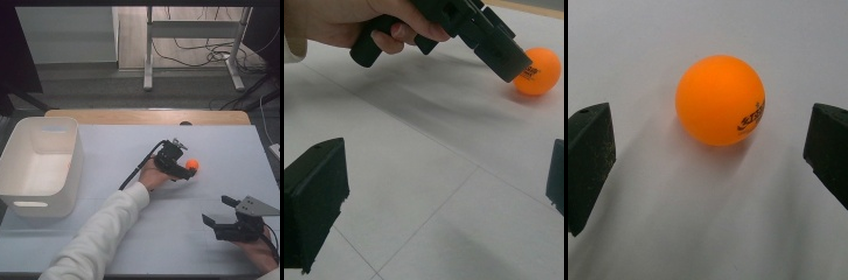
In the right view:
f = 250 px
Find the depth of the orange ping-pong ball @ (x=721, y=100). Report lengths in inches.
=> Approximately 3.8 inches.
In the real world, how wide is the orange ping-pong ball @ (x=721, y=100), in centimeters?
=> Close to 3.7 centimeters.
